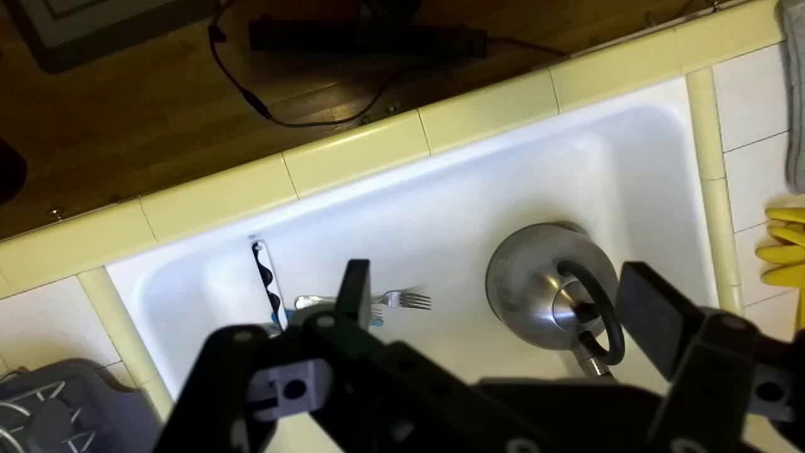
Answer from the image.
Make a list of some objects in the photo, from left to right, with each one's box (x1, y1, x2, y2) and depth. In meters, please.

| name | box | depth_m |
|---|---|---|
| white sink | [108, 79, 718, 398] | 0.712 |
| black and white knife | [252, 240, 288, 331] | 0.679 |
| silver fork | [294, 288, 431, 310] | 0.741 |
| silver metal kettle | [486, 223, 625, 376] | 0.654 |

